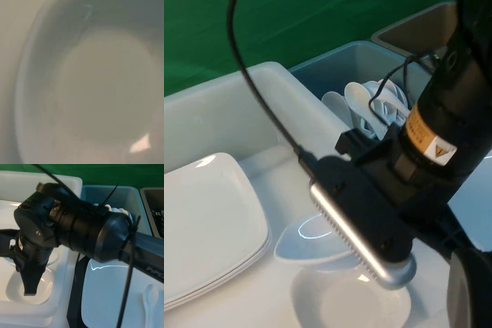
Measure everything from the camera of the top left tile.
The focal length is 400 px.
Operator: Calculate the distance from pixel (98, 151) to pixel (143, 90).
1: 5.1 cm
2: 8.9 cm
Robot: 1
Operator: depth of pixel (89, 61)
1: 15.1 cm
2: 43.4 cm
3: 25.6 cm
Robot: 3
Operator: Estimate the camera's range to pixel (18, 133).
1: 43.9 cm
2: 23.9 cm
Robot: 2
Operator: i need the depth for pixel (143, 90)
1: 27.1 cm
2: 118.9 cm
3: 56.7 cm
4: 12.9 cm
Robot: 1
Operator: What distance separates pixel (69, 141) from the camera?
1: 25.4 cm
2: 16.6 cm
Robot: 1
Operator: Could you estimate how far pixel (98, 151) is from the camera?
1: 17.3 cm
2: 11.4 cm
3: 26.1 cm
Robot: 3
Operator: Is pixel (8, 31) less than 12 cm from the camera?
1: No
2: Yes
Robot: 1
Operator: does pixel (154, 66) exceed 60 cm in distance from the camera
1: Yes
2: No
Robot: 2
